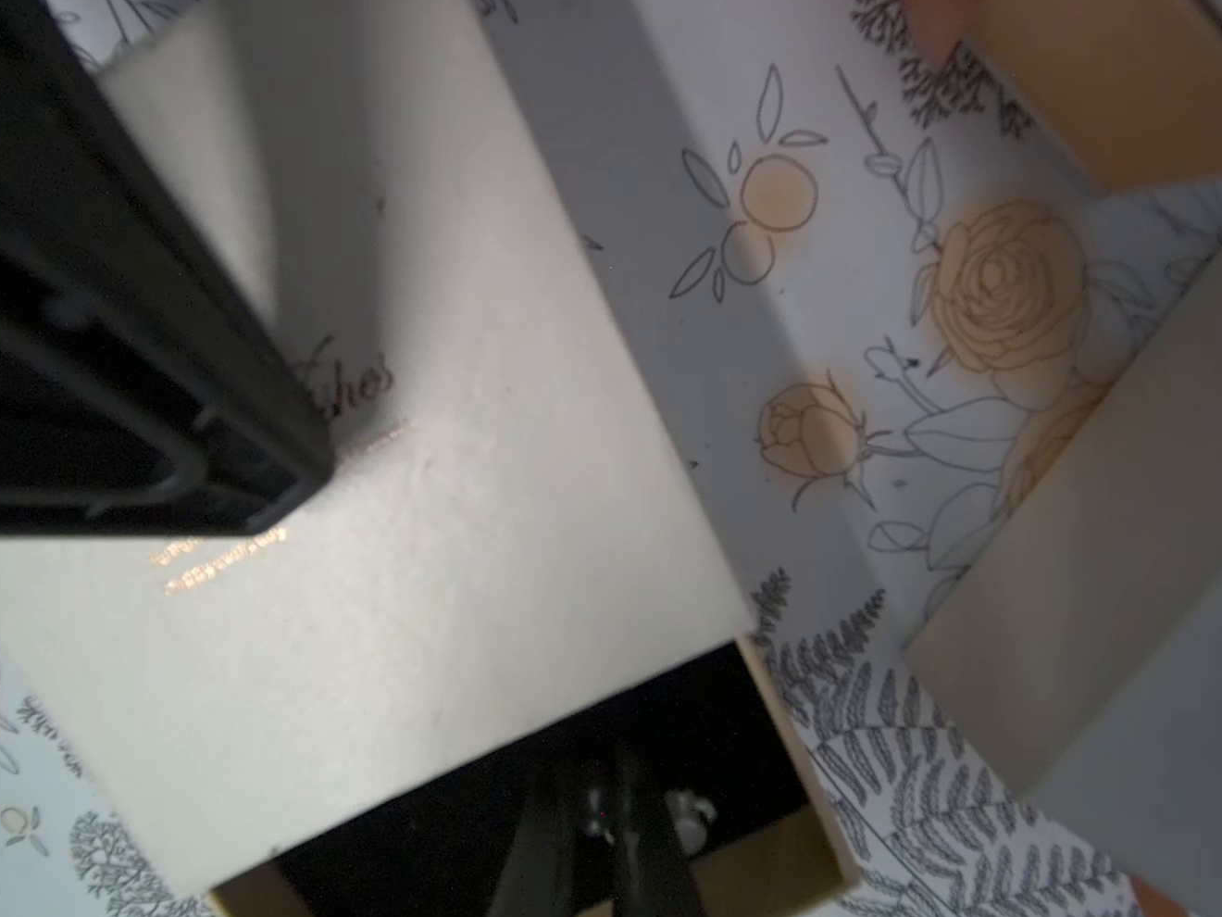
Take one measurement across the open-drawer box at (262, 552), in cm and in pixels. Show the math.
True span ≈ 9.1 cm
Edge pixels: (21, 664), (640, 378)
Span in the image = √((640 − 21)² + (664 − 378)²) = 682 px
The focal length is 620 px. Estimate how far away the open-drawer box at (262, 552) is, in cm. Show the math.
Depth = focal length × true span ÷ span in the image = 620 × 9.1 ÷ 682 = 8.3 cm
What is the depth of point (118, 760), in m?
0.087
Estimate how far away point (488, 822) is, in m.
0.101
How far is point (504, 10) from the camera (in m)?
0.100
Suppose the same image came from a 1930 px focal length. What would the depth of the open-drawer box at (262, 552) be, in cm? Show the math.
Depth = focal length × true span ÷ span in the image = 1930 × 9.1 ÷ 682 = 25.8 cm
